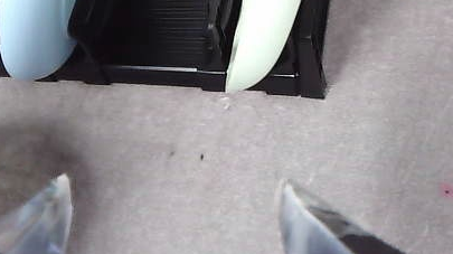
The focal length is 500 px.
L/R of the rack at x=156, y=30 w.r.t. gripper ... left
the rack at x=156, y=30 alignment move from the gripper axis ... left 16 mm / down 31 mm
